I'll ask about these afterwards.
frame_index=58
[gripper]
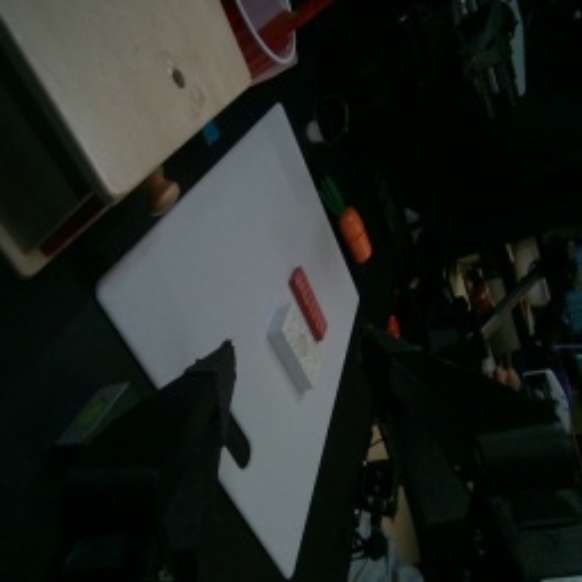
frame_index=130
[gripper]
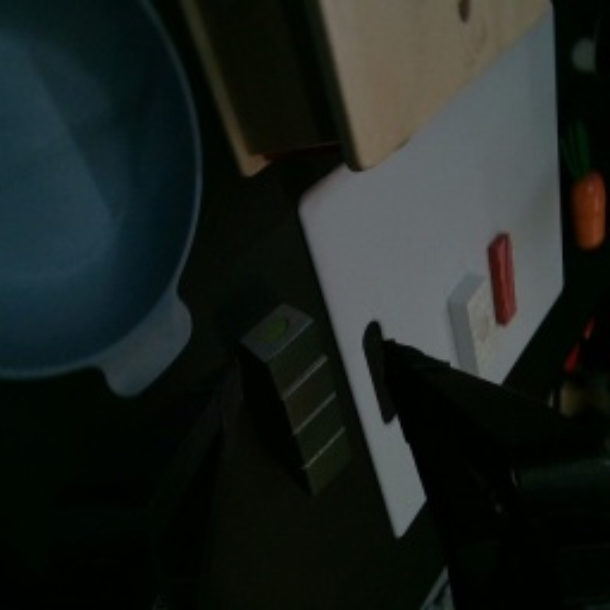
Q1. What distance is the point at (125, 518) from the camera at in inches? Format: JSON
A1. {"result_in": 2.7}

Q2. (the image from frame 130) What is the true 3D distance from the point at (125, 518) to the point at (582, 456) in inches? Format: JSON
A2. {"result_in": 3.5}

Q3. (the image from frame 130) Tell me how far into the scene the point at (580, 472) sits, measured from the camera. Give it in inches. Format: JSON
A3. {"result_in": 2.8}

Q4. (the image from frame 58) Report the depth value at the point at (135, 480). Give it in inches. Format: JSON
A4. {"result_in": 2.8}

